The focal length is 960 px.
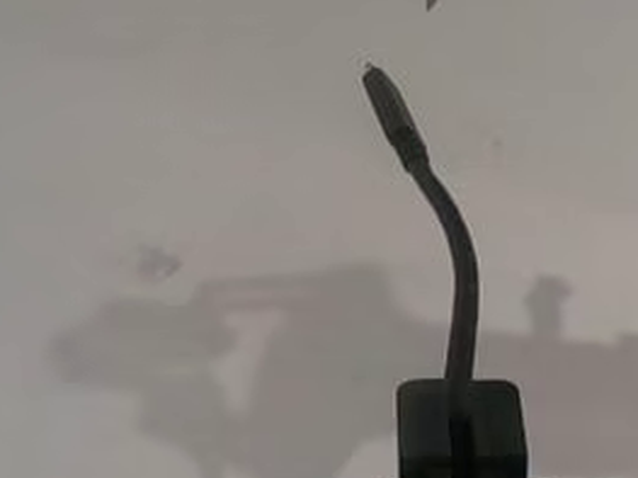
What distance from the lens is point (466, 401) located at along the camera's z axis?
16.2 centimetres

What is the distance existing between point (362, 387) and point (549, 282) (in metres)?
0.087

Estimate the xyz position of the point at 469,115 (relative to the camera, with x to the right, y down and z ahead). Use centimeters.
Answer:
(6.9, -5.5, 43.7)

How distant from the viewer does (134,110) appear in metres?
0.444

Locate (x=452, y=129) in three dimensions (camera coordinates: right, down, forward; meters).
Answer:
(0.060, -0.048, 0.430)

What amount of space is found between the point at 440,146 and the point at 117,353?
0.548 feet

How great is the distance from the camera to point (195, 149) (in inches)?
16.65

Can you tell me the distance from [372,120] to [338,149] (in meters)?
0.026

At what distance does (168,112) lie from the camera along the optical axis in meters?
0.444

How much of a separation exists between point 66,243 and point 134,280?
0.113ft

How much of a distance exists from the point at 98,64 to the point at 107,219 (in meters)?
0.110

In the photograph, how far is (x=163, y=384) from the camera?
0.329 m

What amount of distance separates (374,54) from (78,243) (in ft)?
0.577

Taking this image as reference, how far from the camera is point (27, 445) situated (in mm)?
314

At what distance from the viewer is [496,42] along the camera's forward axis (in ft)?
1.583

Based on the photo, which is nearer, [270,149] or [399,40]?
[270,149]

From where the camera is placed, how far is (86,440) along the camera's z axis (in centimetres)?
31.4

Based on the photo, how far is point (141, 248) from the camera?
37.9 cm

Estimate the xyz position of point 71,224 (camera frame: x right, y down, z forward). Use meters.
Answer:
(-0.096, -0.005, 0.391)
